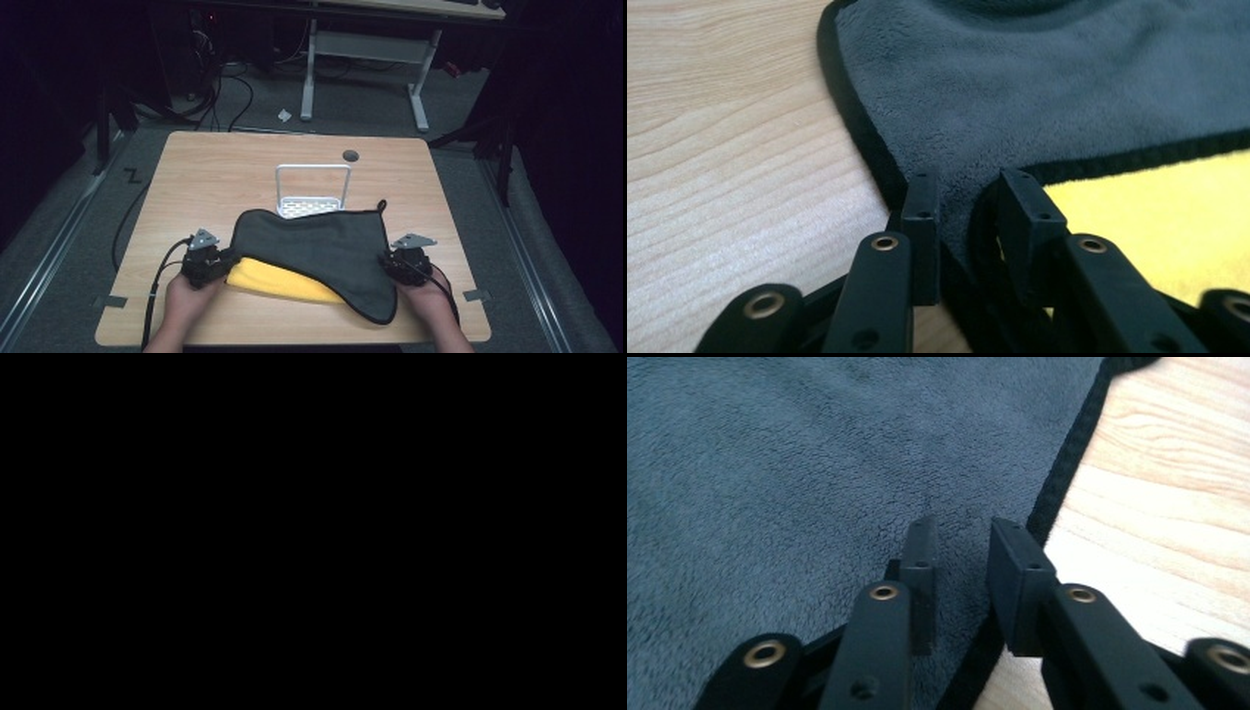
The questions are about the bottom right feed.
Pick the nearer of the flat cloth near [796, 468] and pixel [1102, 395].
In this photo, of the flat cloth near [796, 468] and pixel [1102, 395], the one closer to the camera is the flat cloth near [796, 468].
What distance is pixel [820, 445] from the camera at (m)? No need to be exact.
Pixel [820, 445] appears at a camera distance of 0.14 m.
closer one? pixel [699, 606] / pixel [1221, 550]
From the camera's viewpoint, the closer of pixel [699, 606] and pixel [1221, 550] is pixel [699, 606].
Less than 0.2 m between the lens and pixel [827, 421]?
yes
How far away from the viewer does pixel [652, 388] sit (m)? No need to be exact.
From the viewpoint of this photo, pixel [652, 388] is 0.15 m away.
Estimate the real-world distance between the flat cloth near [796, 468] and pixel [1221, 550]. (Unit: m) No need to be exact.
Taking depth into account, the flat cloth near [796, 468] and pixel [1221, 550] are 0.16 m apart.
